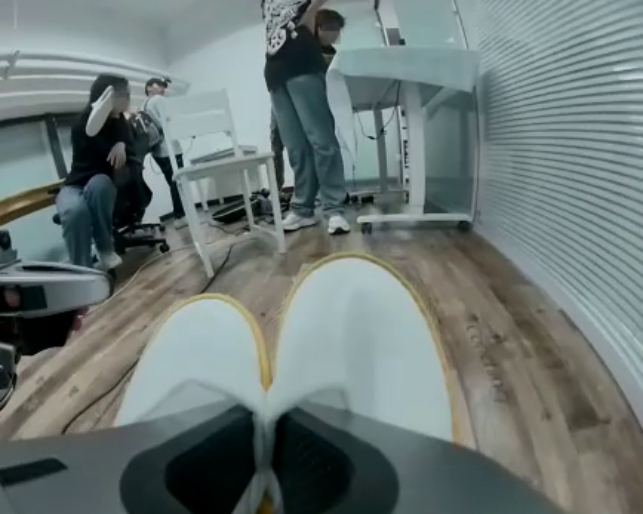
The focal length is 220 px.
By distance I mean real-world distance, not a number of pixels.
The estimated distance from point [326, 187] to point [220, 231] is 83.8 centimeters.
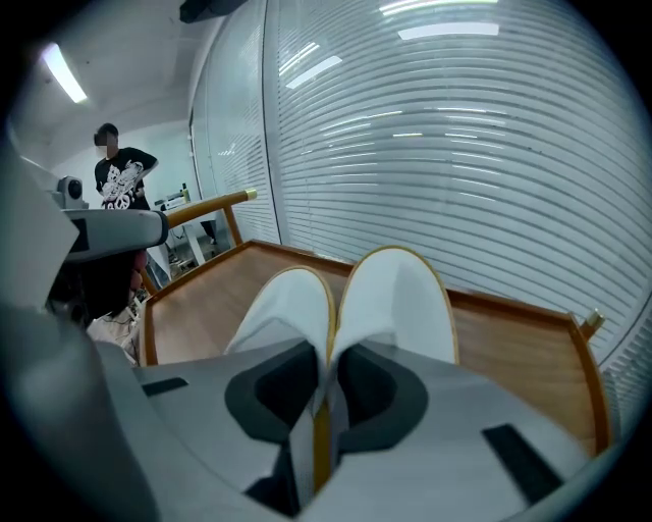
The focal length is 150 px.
The estimated distance from point [465, 176] to point [387, 127] is 16.2 centimeters.
